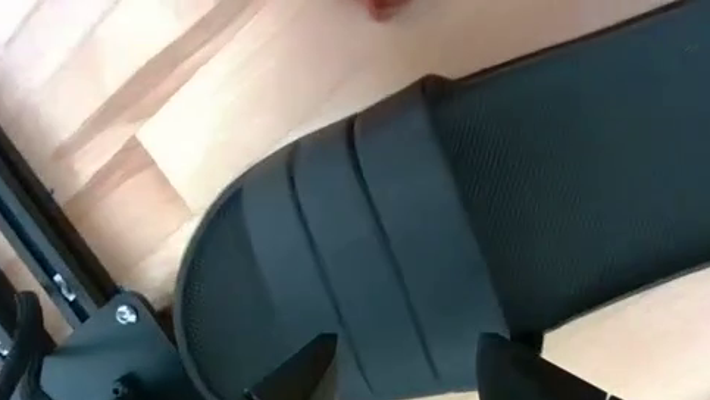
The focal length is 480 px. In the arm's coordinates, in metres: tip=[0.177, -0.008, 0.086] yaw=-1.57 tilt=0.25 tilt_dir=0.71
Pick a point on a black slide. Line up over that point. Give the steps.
Black slide: at (543, 183)
Spot straight below the gripper: (404, 307)
Gap right in the image ≈ 0.046 m
Gap up in the image ≈ 0.039 m
Image right, in the arm's axes = (cos(yaw), sin(yaw)) = (cos(-1.57), sin(-1.57)) = (0.001, -1.000)
Image up, in the arm's axes = (-sin(yaw), cos(yaw)) = (1.000, 0.001)
Move = gap right · image right + gap up · image up = 0.046 · (0.001, -1.000) + 0.039 · (1.000, 0.001) = (0.039, -0.046) m
Target = tip + move = (0.177, -0.008) + (0.039, -0.046) = (0.216, -0.054) m
Length of the move = √(0.039² + (-0.046)²) = 0.060 m
Lined up before moving (within 0.02 m)? 0.060 ≥ 0.02, so no
